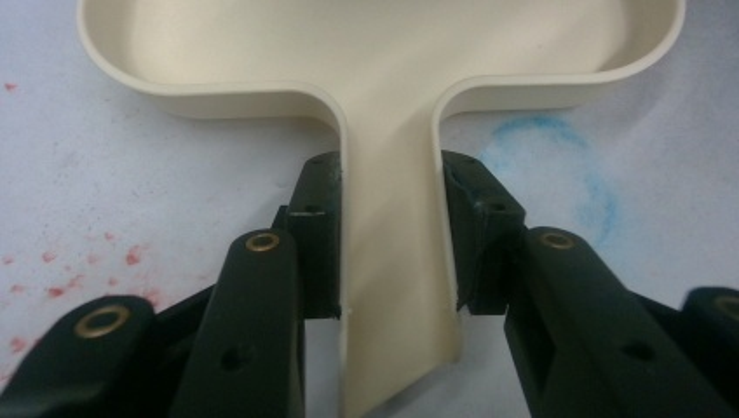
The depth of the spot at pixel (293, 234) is 3 inches.
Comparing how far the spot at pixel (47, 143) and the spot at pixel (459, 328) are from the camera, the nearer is the spot at pixel (459, 328).
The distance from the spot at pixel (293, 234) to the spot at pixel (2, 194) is 4 inches.
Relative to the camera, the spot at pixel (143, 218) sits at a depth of 5 inches.
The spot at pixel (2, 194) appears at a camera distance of 5 inches.
